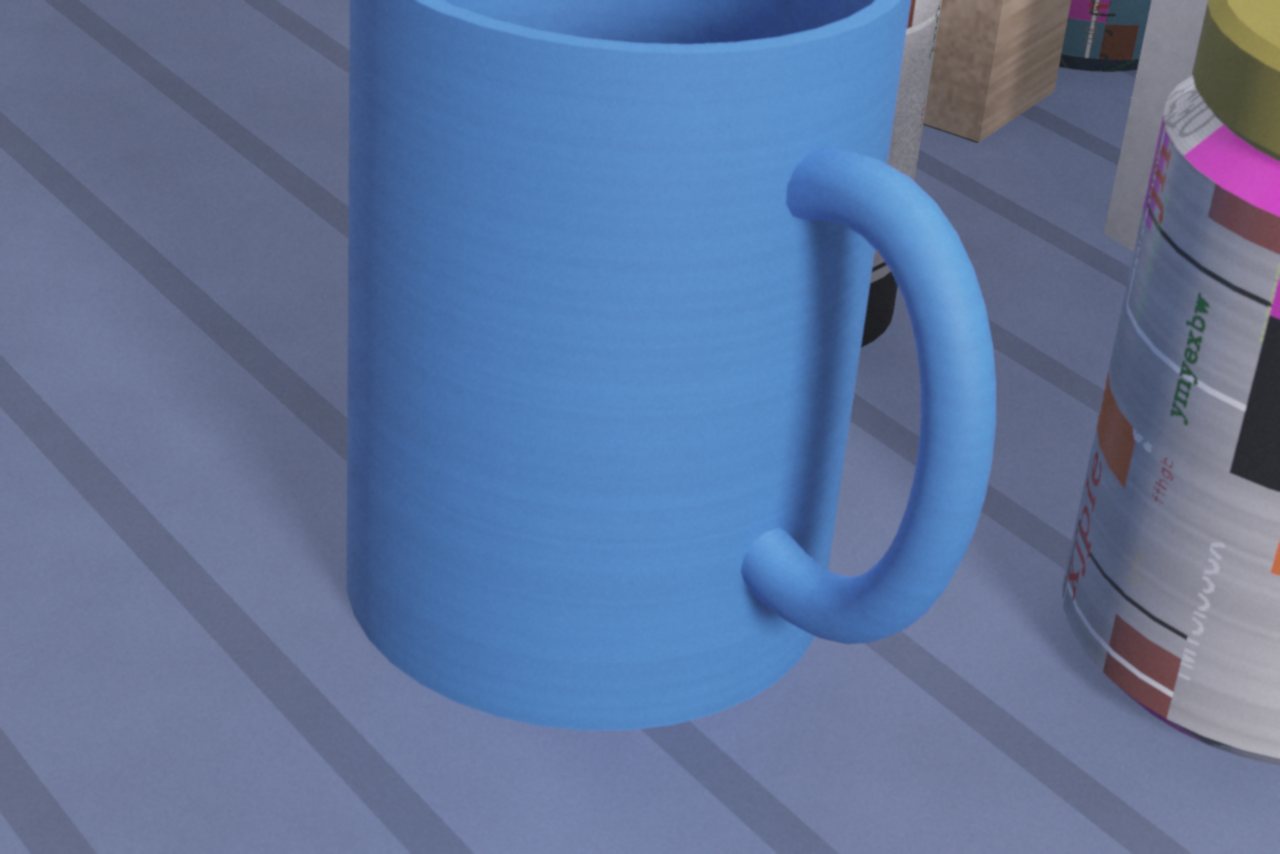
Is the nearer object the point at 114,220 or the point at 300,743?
the point at 300,743

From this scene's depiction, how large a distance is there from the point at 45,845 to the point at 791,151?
0.469 feet

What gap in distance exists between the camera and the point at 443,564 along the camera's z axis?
34.1 centimetres

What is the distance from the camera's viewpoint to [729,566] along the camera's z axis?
340mm

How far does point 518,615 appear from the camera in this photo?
339 millimetres

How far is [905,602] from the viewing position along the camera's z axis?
317mm

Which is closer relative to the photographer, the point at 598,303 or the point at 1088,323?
the point at 598,303

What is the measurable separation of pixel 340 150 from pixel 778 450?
214mm

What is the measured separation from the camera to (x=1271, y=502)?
326mm

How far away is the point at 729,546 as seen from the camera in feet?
1.11

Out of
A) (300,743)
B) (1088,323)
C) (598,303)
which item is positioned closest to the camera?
(598,303)

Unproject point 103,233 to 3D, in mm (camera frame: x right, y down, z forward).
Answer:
(-113, -41, 474)

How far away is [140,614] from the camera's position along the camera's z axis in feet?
1.20

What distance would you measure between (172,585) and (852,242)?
0.13 m

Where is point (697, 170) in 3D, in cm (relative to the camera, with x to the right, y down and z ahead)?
(0.8, -3.4, 30.0)

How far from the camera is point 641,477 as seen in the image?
32.5cm

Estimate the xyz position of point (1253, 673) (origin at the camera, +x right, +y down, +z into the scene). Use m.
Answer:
(0.092, 0.037, 0.341)

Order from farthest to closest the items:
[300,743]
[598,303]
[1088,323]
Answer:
[1088,323] → [300,743] → [598,303]

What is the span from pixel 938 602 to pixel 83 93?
25.8cm

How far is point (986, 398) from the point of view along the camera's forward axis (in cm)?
29.8

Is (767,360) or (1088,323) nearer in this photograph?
(767,360)

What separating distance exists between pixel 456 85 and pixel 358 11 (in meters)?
0.02

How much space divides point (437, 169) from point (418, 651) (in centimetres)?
8.4
